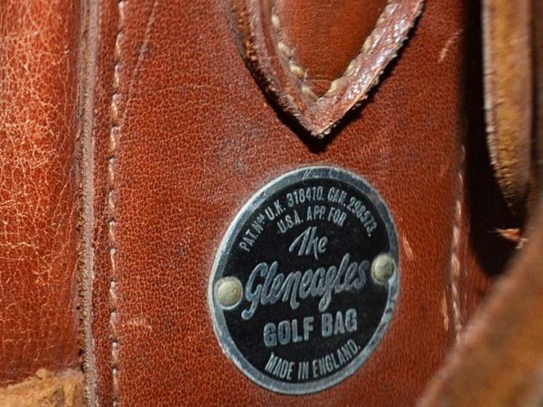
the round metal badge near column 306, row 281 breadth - 0.035 meters
